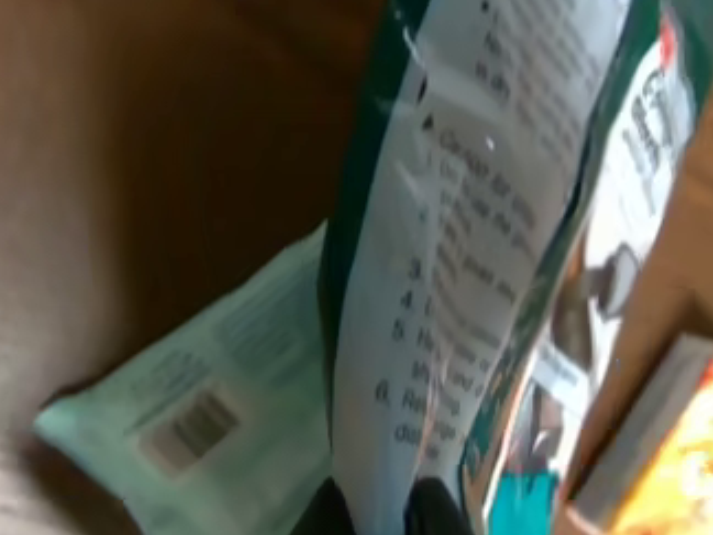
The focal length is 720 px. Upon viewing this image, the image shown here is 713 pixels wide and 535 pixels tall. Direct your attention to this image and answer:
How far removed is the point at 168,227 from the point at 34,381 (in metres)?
0.05

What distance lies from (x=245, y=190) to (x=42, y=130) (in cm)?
5.3

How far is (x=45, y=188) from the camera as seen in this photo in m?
0.18

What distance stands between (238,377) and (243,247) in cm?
3.5

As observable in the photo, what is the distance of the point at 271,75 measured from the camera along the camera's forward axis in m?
0.20

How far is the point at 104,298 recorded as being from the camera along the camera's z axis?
0.620ft

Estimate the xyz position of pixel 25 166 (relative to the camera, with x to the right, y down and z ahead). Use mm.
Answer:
(-83, -25, 179)

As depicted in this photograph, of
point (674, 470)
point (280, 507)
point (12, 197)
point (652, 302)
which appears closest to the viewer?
point (12, 197)

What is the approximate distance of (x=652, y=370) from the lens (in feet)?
0.82

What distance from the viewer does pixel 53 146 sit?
0.18 metres

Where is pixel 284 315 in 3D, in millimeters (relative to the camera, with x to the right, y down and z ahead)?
(-20, 13, 197)

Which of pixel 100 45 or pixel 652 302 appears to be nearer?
pixel 100 45

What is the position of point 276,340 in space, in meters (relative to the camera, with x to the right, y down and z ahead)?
(-0.022, 0.020, 0.196)

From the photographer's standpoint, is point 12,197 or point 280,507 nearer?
point 12,197

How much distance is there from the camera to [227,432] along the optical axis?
0.19 m

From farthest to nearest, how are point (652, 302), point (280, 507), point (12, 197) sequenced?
point (652, 302)
point (280, 507)
point (12, 197)

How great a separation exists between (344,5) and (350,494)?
6.00 inches

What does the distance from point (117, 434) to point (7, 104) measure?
0.291ft

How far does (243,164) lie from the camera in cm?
19.6

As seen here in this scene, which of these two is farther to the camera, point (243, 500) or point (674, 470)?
point (674, 470)

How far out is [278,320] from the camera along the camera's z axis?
0.20 meters

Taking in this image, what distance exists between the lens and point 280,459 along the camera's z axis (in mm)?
198

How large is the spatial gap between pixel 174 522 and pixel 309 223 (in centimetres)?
8.9
